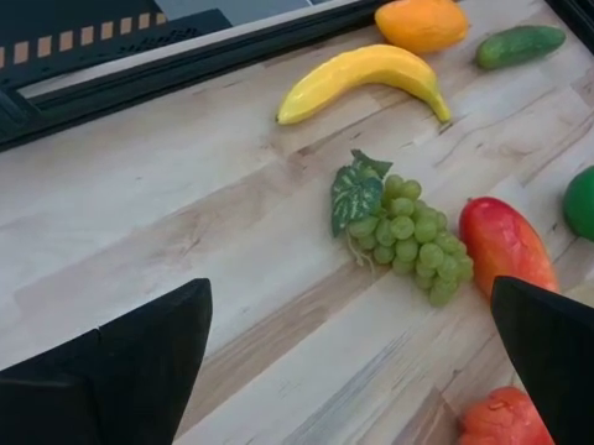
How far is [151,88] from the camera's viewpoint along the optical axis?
0.33m

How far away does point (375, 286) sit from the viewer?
1.074 ft

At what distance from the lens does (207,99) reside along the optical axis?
351 mm

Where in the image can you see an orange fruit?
[422, 22]

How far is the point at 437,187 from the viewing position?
0.39m

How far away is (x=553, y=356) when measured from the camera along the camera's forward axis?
0.08 m

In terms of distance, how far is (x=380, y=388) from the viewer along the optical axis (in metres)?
0.30

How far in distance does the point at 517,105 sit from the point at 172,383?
1.724ft

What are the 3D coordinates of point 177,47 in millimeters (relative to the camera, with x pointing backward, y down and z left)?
(-357, -154, 105)

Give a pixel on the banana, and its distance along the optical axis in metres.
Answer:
(363, 76), 0.382 metres

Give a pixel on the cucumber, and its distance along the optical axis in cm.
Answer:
(520, 45), 47.4 cm

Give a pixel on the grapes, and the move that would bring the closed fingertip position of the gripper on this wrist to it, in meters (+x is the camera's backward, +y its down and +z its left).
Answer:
(412,235), offset (-0.200, -0.010, -0.075)

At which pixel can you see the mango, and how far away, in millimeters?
[505,242], 320 millimeters

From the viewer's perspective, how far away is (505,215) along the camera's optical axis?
0.33 metres

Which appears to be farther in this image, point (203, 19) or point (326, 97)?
point (203, 19)

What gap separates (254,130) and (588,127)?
17.71 inches

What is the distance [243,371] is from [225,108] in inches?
8.56

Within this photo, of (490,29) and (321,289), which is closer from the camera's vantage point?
(321,289)

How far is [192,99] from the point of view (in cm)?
34.6

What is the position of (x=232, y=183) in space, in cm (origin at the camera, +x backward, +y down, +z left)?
(-32.7, -3.1, 5.2)

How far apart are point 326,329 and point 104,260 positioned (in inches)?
6.46

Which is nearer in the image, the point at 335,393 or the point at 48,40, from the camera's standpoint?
the point at 335,393
